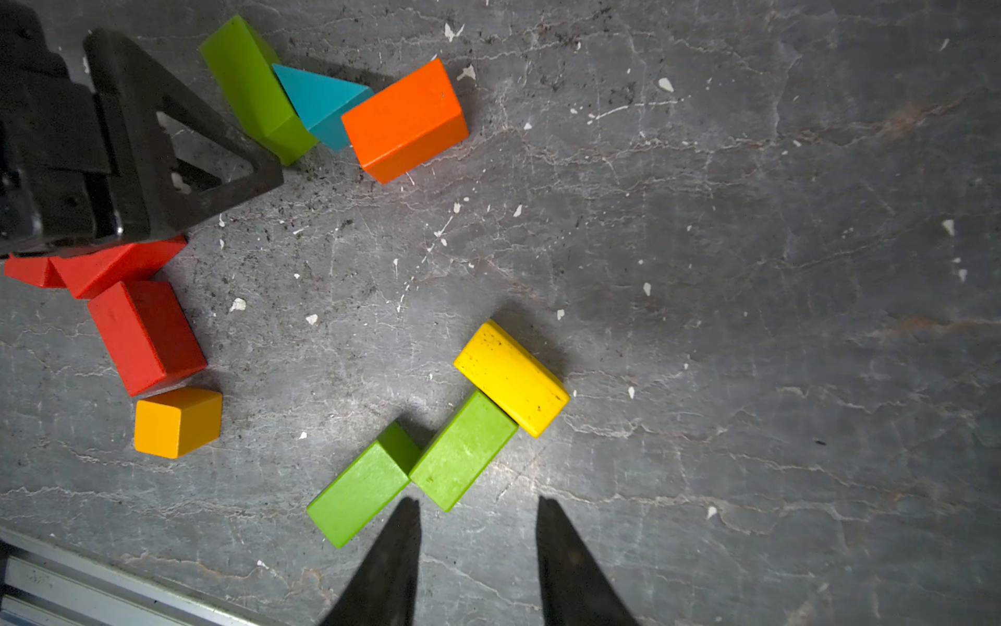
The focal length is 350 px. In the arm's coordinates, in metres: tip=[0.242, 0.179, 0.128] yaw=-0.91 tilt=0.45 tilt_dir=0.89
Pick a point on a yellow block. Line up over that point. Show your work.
Yellow block: at (495, 361)
Going straight down, the gripper lands at: (505, 411)
Gap right in the picture ~ -0.006 m
Gap up in the picture ~ 0.025 m
Picture right, in the arm's axes = (cos(yaw), sin(yaw)) = (cos(-0.91), sin(-0.91)) = (0.614, -0.790)
Picture up, in the arm's axes = (-sin(yaw), cos(yaw)) = (0.790, 0.614)
Move = gap right * picture right + gap up * picture up = -0.006 * (0.614, -0.790) + 0.025 * (0.790, 0.614) = (0.016, 0.020) m
Goal = tip + move = (0.242, 0.179) + (0.016, 0.020) = (0.258, 0.199) m
Distance to move = sqrt(0.016**2 + 0.020**2) = 0.026 m
Already lined up (within 0.02 m)? 0.026 >= 0.02, so no
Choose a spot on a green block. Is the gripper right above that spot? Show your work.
Green block: at (373, 479)
Going straight down, the gripper lands at: (505, 411)
Gap right in the picture ~ -0.073 m
Gap up in the picture ~ -0.037 m
Picture right, in the arm's axes = (cos(yaw), sin(yaw)) = (cos(-0.91), sin(-0.91)) = (0.614, -0.790)
Picture up, in the arm's axes = (-sin(yaw), cos(yaw)) = (0.790, 0.614)
Move = gap right * picture right + gap up * picture up = -0.073 * (0.614, -0.790) + (-0.037) * (0.790, 0.614) = (-0.074, 0.035) m
Goal = tip + move = (0.242, 0.179) + (-0.074, 0.035) = (0.168, 0.214) m
Distance to move = sqrt((-0.074)**2 + 0.035**2) = 0.082 m
Lined up (within 0.02 m)? 0.082 >= 0.02, so no
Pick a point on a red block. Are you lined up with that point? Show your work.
Red block: at (137, 314)
Going straight down, the gripper lands at: (505, 411)
Gap right in the picture ~ -0.217 m
Gap up in the picture ~ 0.046 m
Picture right, in the arm's axes = (cos(yaw), sin(yaw)) = (cos(-0.91), sin(-0.91)) = (0.614, -0.790)
Picture up, in the arm's axes = (-sin(yaw), cos(yaw)) = (0.790, 0.614)
Move = gap right * picture right + gap up * picture up = -0.217 * (0.614, -0.790) + 0.046 * (0.790, 0.614) = (-0.097, 0.200) m
Goal = tip + move = (0.242, 0.179) + (-0.097, 0.200) = (0.145, 0.379) m
Distance to move = sqrt((-0.097)**2 + 0.200**2) = 0.222 m
Lined up (within 0.02 m)? 0.222 >= 0.02, so no
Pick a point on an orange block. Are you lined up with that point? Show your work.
Orange block: at (408, 122)
Going straight down, the gripper lands at: (505, 411)
Gap right in the picture ~ -0.051 m
Gap up in the picture ~ 0.140 m
Picture right, in the arm's axes = (cos(yaw), sin(yaw)) = (cos(-0.91), sin(-0.91)) = (0.614, -0.790)
Picture up, in the arm's axes = (-sin(yaw), cos(yaw)) = (0.790, 0.614)
Move = gap right * picture right + gap up * picture up = -0.051 * (0.614, -0.790) + 0.140 * (0.790, 0.614) = (0.079, 0.126) m
Goal = tip + move = (0.242, 0.179) + (0.079, 0.126) = (0.321, 0.305) m
Distance to move = sqrt(0.079**2 + 0.126**2) = 0.149 m
Lined up (within 0.02 m)? 0.149 >= 0.02, so no
